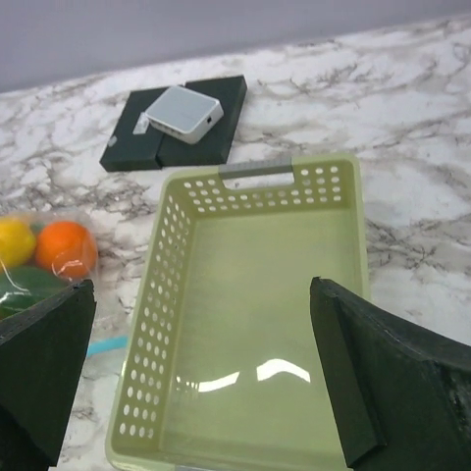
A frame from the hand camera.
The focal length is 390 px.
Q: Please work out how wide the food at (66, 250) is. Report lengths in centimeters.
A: 7.5 centimeters
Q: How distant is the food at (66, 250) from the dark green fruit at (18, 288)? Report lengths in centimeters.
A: 6.9 centimeters
